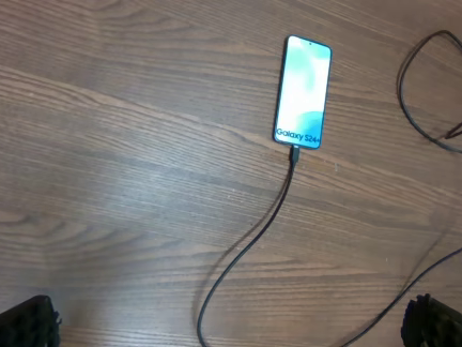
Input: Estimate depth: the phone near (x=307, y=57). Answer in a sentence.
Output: That's 19.8 inches.
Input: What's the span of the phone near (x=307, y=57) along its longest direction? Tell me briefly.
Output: 6.1 inches, roughly.
